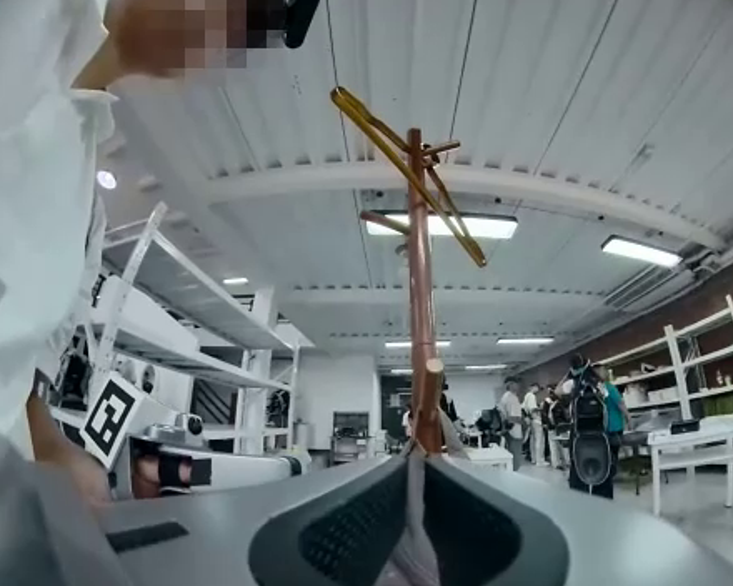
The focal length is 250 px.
Going straight from the pole seen at <415, 297> to the spot at <597, 172> covers 238 cm.
The z-distance from the camera to the pole seen at <415, 297> is 33 cm.
From the lens, the spot at <597, 172> is about 150 cm away.
The spot at <229, 407> sits 520 cm from the camera.
The direct distance between the spot at <234, 397> and the spot at <345, 430> works out to 267 cm.
The straight-line distance between the spot at <442, 134> and the spot at <229, 407> is 630 cm.
The spot at <490, 217> has a depth from the camera of 176 cm.
